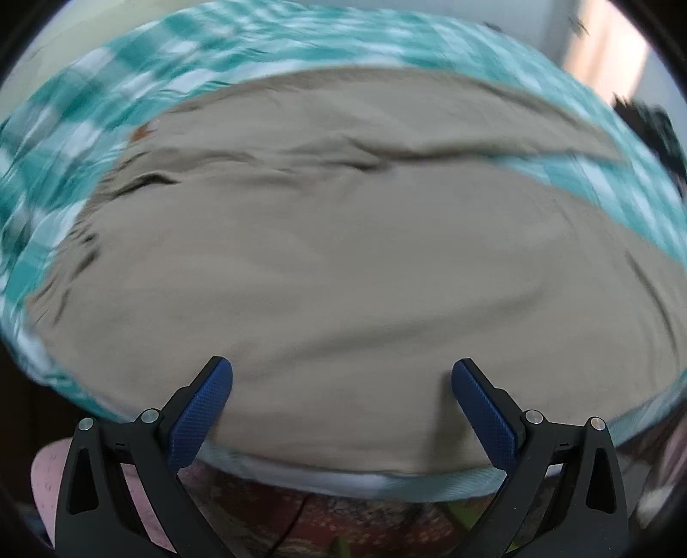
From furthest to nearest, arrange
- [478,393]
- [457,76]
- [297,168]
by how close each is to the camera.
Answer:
[457,76] → [297,168] → [478,393]

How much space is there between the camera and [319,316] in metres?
0.13

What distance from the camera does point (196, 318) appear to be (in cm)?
12.3

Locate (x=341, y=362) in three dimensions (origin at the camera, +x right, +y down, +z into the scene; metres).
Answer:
(0.001, 0.036, 0.117)

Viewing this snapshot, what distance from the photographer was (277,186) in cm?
18.6

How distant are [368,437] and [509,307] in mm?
112

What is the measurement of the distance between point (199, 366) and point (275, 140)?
200 millimetres

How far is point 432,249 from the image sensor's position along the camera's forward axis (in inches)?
6.46

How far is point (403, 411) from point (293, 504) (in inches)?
22.89

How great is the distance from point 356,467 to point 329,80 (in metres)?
0.42

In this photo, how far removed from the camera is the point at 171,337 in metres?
0.12

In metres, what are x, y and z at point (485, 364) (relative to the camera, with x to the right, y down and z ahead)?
(0.076, 0.042, 0.119)

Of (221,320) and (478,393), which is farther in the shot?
(221,320)

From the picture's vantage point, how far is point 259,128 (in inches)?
9.03

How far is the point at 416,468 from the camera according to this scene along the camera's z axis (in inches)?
3.83

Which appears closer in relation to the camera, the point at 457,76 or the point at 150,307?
the point at 150,307

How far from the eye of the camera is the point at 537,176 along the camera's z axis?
0.22m
